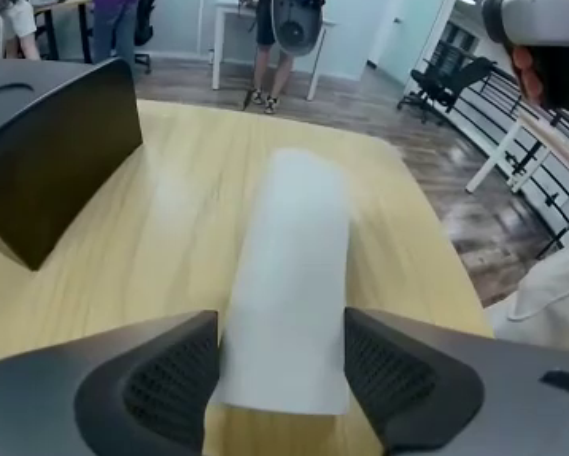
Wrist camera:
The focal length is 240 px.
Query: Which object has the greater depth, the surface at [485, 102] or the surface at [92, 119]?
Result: The surface at [485, 102].
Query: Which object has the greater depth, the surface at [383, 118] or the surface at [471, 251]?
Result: The surface at [383, 118].
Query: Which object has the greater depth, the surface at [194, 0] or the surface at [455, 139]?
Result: The surface at [455, 139].
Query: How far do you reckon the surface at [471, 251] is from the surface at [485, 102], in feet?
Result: 8.5 ft.
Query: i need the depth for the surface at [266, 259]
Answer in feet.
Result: 0.4 ft.
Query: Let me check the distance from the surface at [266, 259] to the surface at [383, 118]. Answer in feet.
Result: 9.3 ft.
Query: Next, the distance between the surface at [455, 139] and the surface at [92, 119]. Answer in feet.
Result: 11.5 ft.
